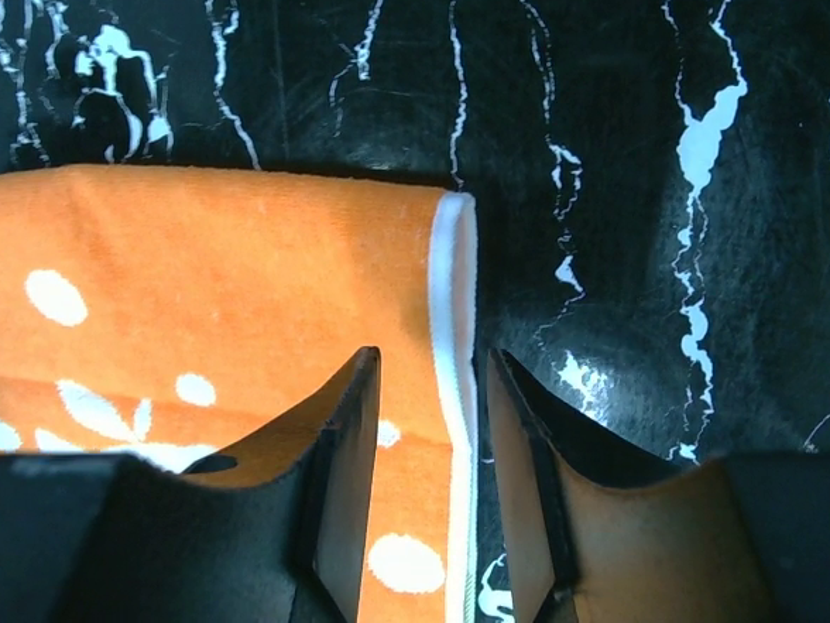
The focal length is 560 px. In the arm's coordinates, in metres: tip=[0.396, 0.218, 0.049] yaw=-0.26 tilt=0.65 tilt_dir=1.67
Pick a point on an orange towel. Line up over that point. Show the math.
Orange towel: at (168, 305)
Where the gripper would land: (446, 342)
Error right in the picture ≈ -0.105 m
Error up in the picture ≈ 0.001 m
Picture right, in the arm's axes = (cos(yaw), sin(yaw)) = (cos(-0.26), sin(-0.26)) = (0.966, -0.257)
Picture up, in the arm's axes = (-sin(yaw), cos(yaw)) = (0.257, 0.966)
Move = error right × picture right + error up × picture up = -0.105 × (0.966, -0.257) + 0.001 × (0.257, 0.966) = (-0.101, 0.028) m
Goal = tip + move = (0.396, 0.218) + (-0.101, 0.028) = (0.295, 0.246) m
Length of the move = √((-0.101)² + 0.028²) = 0.105 m
Already lined up (within 0.02 m)? 0.105 ≥ 0.02, so no
